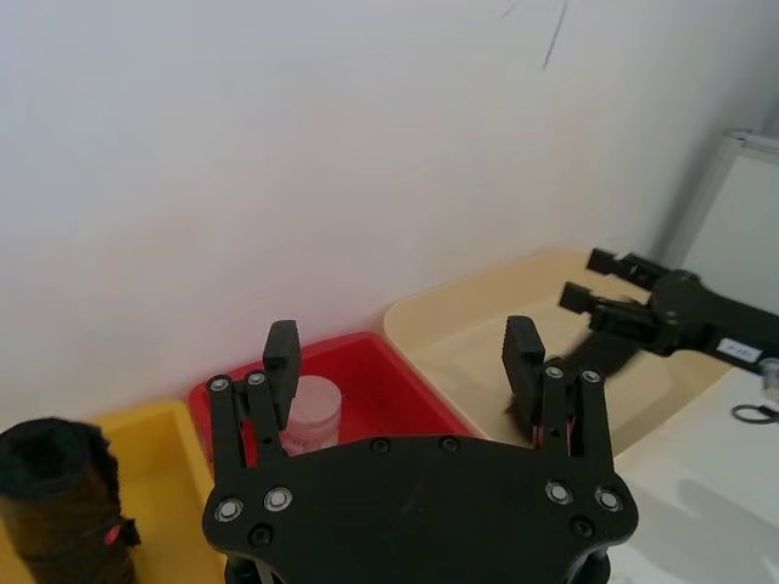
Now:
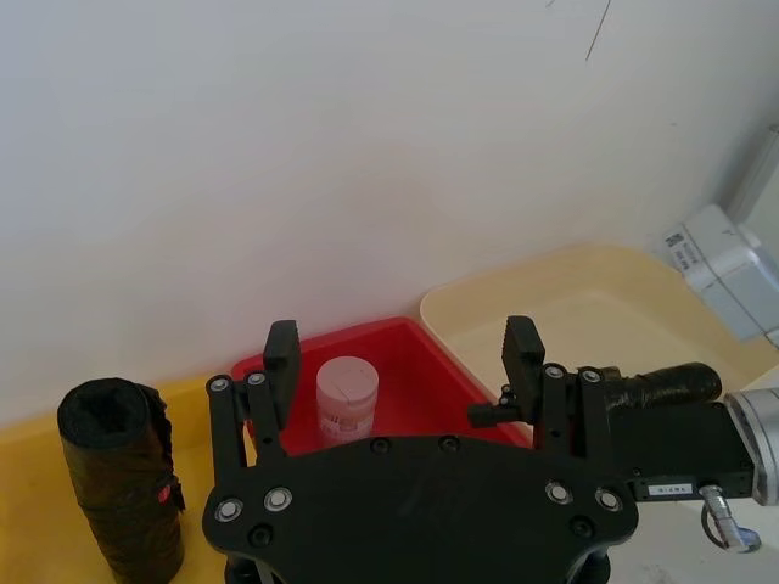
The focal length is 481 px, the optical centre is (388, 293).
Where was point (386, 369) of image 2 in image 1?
[348, 387]
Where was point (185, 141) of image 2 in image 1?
[127, 164]
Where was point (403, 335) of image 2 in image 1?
[367, 351]
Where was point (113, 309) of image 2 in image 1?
[56, 339]
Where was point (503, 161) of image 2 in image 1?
[463, 173]
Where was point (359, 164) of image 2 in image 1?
[315, 181]
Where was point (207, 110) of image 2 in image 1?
[149, 131]
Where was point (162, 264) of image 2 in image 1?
[108, 291]
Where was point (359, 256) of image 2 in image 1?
[319, 273]
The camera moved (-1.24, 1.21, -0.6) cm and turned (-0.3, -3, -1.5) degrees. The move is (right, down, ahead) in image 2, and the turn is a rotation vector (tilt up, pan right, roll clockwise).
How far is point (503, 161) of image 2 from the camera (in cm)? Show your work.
Match in image 1: (463, 173)
Lens distortion: small
With the camera's turn undone = (463, 173) rotated by (0.3, 3, 1.5) degrees = (492, 171)
Parallax in x = 492 - 503 = -11 px
Pixels from centre = 492 - 388 = 104 px
Depth = (focal length * move right - pixels from centre * move ahead) / parallax = (481 * (-1.24) - 104 * (-0.6)) / (-11) = (-596.44 - (-62.4)) / (-11) = -534.04 / (-11) = 48.5 cm
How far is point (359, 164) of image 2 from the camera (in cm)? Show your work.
Match in image 1: (315, 181)
Lens distortion: small
With the camera's turn undone = (315, 181) rotated by (0.3, 3, 1.5) degrees = (343, 178)
Parallax in x = 343 - 359 = -16 px
Pixels from centre = 343 - 388 = -45 px
Depth = (focal length * move right - pixels from centre * move ahead) / parallax = (481 * (-1.24) - (-45) * (-0.6)) / (-16) = (-596.44 - 27) / (-16) = -623.44 / (-16) = 39.0 cm
